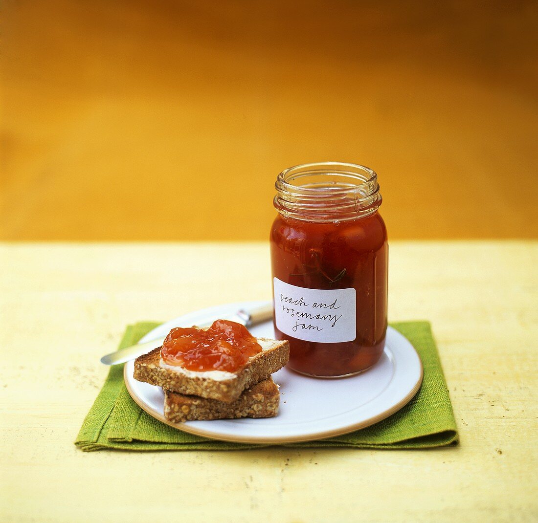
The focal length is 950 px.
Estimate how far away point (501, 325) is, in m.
0.766
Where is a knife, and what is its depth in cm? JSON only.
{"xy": [157, 342], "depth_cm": 69.0}
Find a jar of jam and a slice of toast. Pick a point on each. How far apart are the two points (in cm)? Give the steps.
Jar of jam: pixel (329, 268), depth ≈ 63.0 cm
Slice of toast: pixel (213, 378), depth ≈ 59.6 cm
Difference in the image plane ≈ 10.2 cm
Depth difference = 63.0 - 59.6 = 3.4 cm
Distance = √(difference in the image plane² + depth difference²) = √(10.2² + 3.4²) = 10.8 cm
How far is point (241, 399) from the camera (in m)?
0.608
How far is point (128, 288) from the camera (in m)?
0.869
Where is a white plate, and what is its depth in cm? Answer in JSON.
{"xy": [300, 392], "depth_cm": 64.4}
